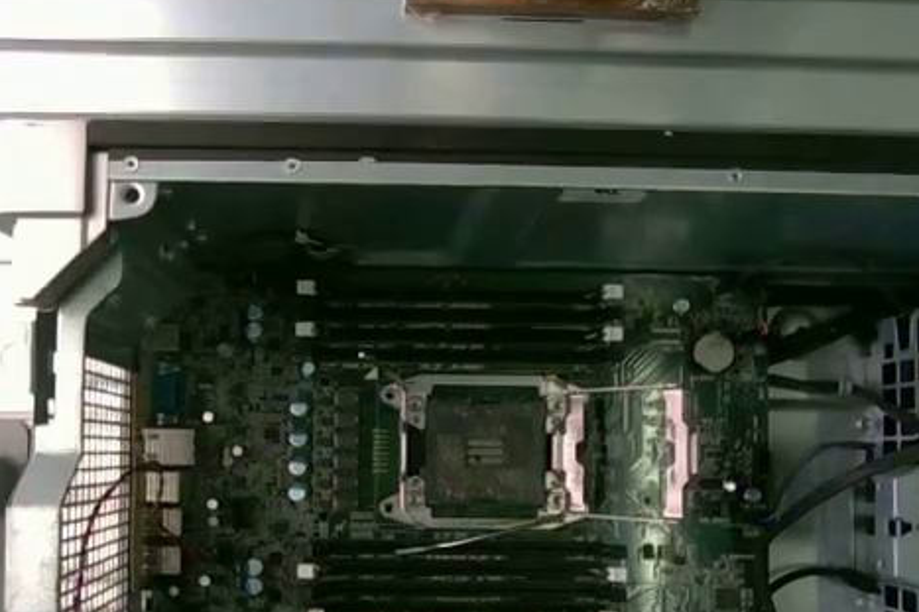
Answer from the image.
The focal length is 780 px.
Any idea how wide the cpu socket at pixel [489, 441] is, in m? 0.087 metres
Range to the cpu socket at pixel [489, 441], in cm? 38.5 centimetres
